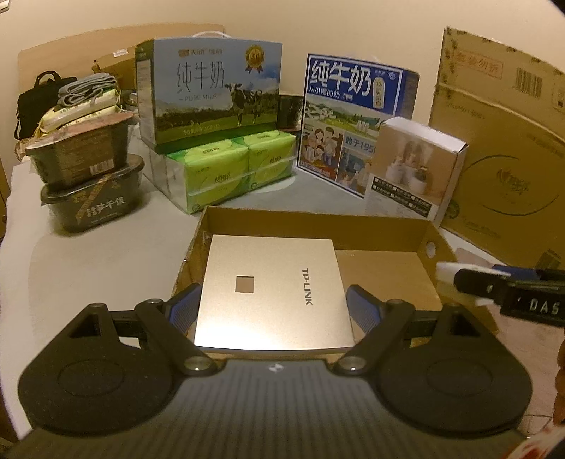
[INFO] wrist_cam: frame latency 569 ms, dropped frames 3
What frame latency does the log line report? The log line reports a frame latency of 569 ms.
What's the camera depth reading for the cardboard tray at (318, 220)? 0.357 metres.
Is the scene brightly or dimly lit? The scene is brightly and fairly evenly lit.
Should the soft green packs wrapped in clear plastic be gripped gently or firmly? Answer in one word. Gently
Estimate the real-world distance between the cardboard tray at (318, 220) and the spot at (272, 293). 0.224 metres.
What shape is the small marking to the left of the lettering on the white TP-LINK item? A small square
